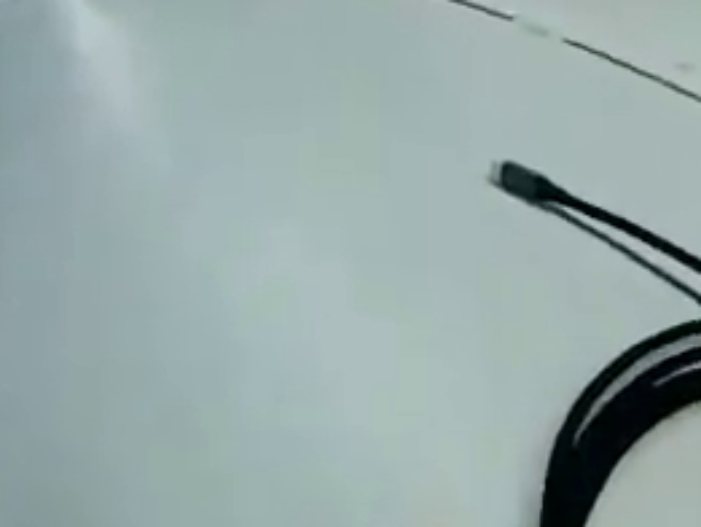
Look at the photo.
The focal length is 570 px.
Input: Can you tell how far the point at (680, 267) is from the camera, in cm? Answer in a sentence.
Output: The distance from the camera to the point at (680, 267) is 18.4 cm.
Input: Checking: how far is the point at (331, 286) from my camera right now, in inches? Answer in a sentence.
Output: From the viewpoint of this photo, the point at (331, 286) is 7.7 in away.
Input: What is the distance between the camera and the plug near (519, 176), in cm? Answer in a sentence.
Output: From the viewpoint of this photo, the plug near (519, 176) is 22.9 cm away.
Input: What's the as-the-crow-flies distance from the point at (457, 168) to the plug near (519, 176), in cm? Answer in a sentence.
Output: The vector from the point at (457, 168) to the plug near (519, 176) has a length of 2.9 cm.
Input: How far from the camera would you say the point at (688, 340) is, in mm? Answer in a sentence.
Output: Seen from the camera, the point at (688, 340) lies at a depth of 155 mm.
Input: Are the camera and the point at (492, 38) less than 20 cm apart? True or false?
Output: False
